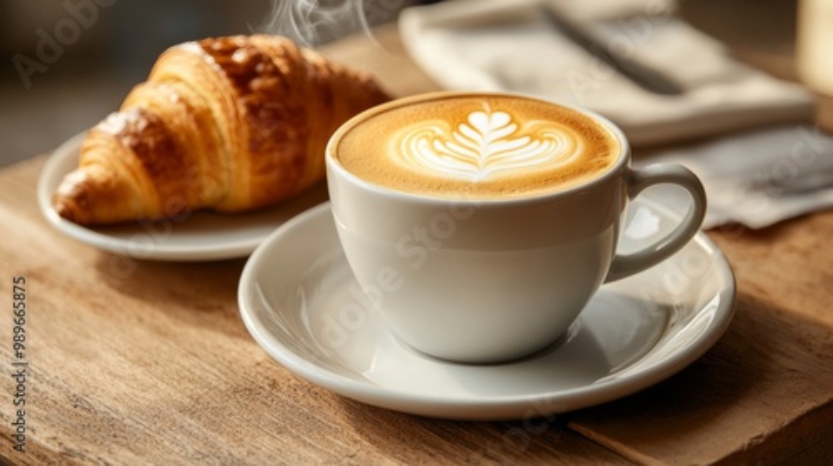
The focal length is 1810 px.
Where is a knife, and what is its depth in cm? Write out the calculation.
Position in the image: (612, 59)
Opposite edges: (542, 10), (680, 94)
Span in pixels = √((680 - 542)² + (94 - 10)²) = 162 px
Real span ≈ 7.4 cm
Depth = focal length · real span / span in pixels = 1810 · 7.4 / 162 = 82.7 cm
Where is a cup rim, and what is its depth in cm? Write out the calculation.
Position in the image: (472, 200)
Opposite edges: (325, 147), (628, 153)
Span in pixels = √((628 - 325)² + (153 - 147)²) = 303 px
Real span ≈ 9.5 cm
Depth = focal length · real span / span in pixels = 1810 · 9.5 / 303 = 56.7 cm
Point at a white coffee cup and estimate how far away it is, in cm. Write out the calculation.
Position in the image: (493, 248)
Opposite edges: (347, 258), (697, 228)
Span in pixels = √((697 - 347)² + (258 - 228)²) = 351 px
Real span ≈ 10.8 cm
Depth = focal length · real span / span in pixels = 1810 · 10.8 / 351 = 55.7 cm
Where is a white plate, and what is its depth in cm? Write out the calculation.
Position in the image: (542, 383)
Opposite edges: (245, 323), (722, 333)
Span in pixels = √((722 - 245)² + (333 - 323)²) = 477 px
Real span ≈ 15.5 cm
Depth = focal length · real span / span in pixels = 1810 · 15.5 / 477 = 58.8 cm
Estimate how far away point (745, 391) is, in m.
0.565
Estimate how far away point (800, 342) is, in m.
0.597
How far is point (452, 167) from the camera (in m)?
0.567
